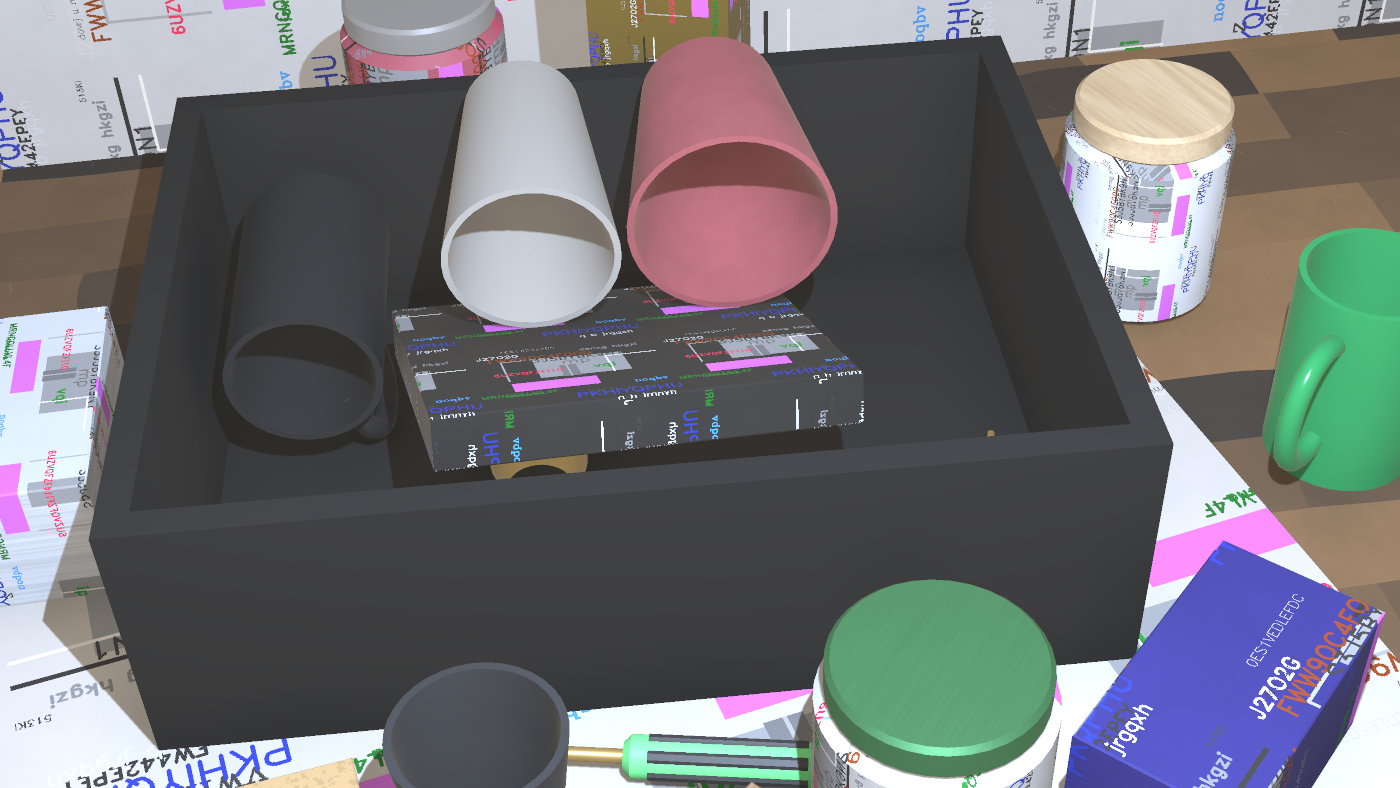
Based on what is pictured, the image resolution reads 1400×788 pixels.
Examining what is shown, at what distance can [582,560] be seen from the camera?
28.70 inches

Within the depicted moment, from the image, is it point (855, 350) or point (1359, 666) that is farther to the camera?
point (855, 350)

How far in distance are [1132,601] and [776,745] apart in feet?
0.51

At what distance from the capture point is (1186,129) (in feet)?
2.94

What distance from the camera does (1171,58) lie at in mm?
1153

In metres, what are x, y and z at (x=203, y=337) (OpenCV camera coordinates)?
(-0.225, -0.026, 0.873)

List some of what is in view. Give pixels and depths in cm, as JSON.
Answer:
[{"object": "jar", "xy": [935, 693], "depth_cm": 65.4}]

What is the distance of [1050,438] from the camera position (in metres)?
0.72

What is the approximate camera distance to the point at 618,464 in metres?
0.89

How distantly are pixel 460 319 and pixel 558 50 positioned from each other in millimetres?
489

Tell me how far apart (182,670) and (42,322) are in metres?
0.22

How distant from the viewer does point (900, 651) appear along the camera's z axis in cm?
66.9

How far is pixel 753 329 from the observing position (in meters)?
0.83

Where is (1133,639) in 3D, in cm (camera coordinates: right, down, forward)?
(17.8, 10.1, 79.0)

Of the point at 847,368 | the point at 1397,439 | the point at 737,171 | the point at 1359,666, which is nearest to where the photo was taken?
the point at 1359,666

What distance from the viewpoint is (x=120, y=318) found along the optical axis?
990 millimetres

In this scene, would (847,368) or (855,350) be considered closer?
(847,368)

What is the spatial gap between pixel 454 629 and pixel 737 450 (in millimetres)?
198
